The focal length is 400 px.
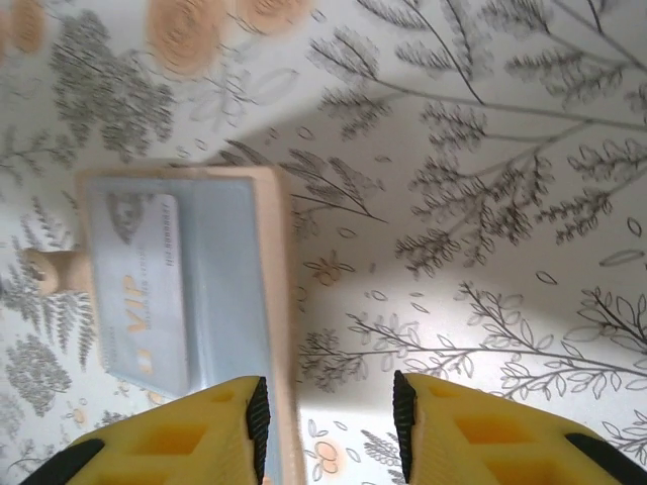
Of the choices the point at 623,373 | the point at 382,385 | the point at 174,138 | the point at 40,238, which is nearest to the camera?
the point at 623,373

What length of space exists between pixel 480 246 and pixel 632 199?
0.038 metres

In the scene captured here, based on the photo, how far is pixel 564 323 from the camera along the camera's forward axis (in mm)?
109

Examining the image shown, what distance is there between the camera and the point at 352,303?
0.138 meters

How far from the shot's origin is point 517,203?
0.109m

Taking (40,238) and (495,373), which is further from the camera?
(40,238)

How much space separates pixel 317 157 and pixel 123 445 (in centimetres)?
9.9

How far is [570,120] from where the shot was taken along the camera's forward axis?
0.328 ft

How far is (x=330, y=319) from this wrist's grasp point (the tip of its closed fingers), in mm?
50

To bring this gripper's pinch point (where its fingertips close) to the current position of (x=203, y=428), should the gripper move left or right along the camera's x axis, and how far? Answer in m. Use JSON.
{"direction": "left", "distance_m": 0.023}

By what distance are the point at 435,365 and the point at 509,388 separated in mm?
22

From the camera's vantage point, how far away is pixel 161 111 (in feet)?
0.535

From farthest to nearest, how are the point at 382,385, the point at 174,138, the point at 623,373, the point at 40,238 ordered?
the point at 40,238
the point at 174,138
the point at 382,385
the point at 623,373

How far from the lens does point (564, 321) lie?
10.9 centimetres

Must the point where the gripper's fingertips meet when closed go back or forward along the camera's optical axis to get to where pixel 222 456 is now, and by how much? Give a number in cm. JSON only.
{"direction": "back", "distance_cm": 3.3}

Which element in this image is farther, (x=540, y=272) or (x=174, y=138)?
(x=174, y=138)

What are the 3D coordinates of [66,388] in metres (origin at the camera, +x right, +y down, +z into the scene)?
(-0.158, 0.089, 0.237)

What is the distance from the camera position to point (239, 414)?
0.236 ft

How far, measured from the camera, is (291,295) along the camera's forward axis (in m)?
0.146

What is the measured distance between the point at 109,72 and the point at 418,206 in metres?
0.149

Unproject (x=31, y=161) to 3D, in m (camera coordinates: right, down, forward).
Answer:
(-0.160, -0.044, 0.212)

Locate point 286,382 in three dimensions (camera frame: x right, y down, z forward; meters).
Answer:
(-0.015, 0.054, 0.152)

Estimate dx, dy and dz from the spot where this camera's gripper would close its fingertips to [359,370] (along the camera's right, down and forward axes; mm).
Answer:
(11, 10, 48)

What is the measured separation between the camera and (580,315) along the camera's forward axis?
0.349 feet

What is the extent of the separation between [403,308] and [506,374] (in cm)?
3.6

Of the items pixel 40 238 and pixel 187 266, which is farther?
pixel 40 238

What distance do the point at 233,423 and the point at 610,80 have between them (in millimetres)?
114
